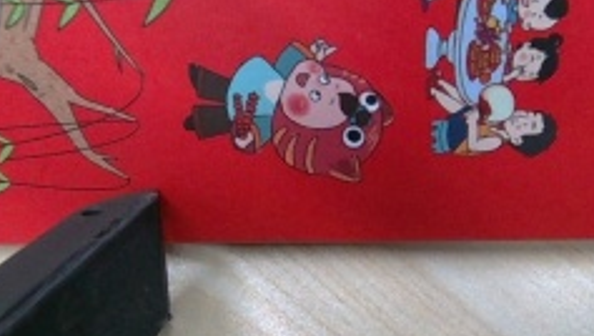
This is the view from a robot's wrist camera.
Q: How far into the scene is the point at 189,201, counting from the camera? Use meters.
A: about 0.090 m
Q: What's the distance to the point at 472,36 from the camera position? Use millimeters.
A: about 73 mm
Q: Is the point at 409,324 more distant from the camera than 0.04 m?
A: yep
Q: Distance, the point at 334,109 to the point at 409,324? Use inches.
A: about 1.6 in
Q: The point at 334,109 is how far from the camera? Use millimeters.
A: about 80 mm
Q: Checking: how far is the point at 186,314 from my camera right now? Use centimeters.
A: about 10.0 cm
